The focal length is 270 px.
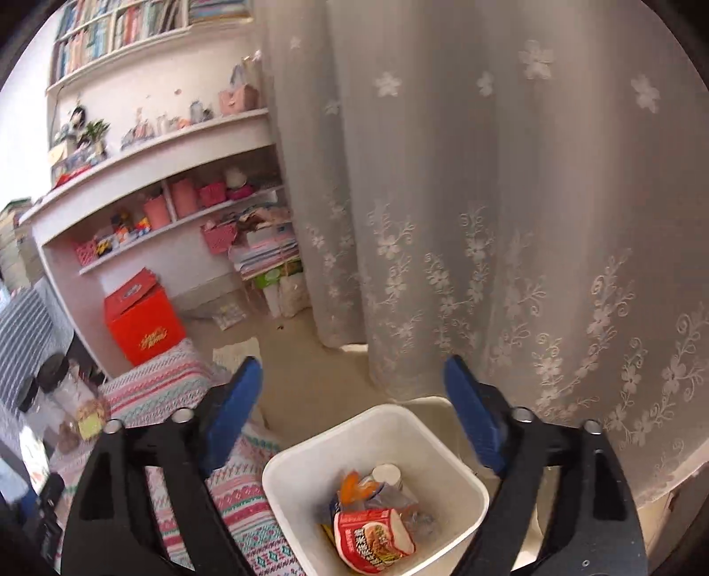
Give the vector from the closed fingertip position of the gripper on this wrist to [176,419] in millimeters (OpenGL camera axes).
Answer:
(-61, -7, 59)

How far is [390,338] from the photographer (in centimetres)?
53.4

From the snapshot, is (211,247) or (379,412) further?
(211,247)

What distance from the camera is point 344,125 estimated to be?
0.386m

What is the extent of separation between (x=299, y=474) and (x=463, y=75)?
1.982 feet

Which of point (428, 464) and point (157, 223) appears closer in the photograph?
point (428, 464)

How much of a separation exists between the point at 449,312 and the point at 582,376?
27.4 cm

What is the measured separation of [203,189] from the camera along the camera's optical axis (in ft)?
2.956

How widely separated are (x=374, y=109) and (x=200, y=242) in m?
1.068

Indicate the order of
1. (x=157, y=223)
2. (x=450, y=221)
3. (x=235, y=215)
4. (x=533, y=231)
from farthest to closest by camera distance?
(x=235, y=215) > (x=157, y=223) > (x=450, y=221) > (x=533, y=231)

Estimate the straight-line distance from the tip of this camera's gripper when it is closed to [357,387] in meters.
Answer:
0.632

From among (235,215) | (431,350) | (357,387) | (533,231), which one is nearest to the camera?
(533,231)

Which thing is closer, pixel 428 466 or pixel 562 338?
pixel 562 338

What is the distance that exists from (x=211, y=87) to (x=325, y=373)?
1.266 meters

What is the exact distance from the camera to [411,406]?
62.4 cm

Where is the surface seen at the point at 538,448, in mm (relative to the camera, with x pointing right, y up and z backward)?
(52, -45, -55)

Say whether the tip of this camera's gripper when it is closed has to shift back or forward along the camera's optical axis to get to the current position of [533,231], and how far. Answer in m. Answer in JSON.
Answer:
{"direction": "forward", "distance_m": 0.097}

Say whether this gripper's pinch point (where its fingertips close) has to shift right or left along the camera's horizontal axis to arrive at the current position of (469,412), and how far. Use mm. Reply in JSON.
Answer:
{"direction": "right", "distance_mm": 41}

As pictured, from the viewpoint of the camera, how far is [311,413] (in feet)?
2.163

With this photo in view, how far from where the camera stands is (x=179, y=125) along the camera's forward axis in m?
0.772

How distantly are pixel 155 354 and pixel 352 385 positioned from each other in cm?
71.6

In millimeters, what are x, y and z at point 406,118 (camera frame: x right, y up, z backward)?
(72, 238, -325)

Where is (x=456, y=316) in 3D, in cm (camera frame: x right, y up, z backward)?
(18.9, -5.1, -48.3)

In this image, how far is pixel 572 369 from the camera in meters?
0.254

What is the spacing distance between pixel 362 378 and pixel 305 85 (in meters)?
0.759

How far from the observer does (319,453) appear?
1.081 ft

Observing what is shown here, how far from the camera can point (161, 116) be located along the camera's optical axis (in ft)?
2.264
